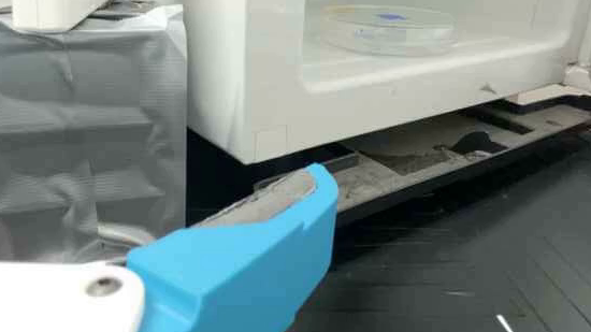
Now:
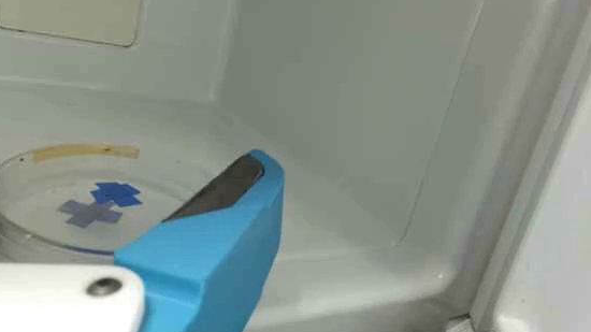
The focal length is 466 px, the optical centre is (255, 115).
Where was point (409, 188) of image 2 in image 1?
[530, 0]
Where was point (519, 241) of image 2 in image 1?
out of view
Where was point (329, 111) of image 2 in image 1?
out of view
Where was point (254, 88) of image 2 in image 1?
out of view
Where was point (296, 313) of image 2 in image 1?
[504, 51]
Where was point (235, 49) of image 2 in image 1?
out of view
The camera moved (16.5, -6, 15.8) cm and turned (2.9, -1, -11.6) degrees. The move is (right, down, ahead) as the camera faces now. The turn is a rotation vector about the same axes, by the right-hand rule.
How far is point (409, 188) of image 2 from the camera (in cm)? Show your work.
Match in image 1: (530, 0)
Lens distortion: small
Without the rotation = (530, 0) rotated by (-2.9, 1, 11.6) degrees = (554, 82)
Parallax in x = 554 − 409 = 145 px
Pixels from centre = 554 − 255 = 299 px
Depth = (focal length × move right − pixels from centre × move ahead) / parallax = (466 × 16.5 − 299 × 15.8) / 145 = (7689 − 4724.2) / 145 = 2964.8 / 145 = 20.4 cm
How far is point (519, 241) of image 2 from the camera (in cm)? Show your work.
Match in image 1: out of view, so can't triangulate
Estimated depth ≈ 17.0 cm
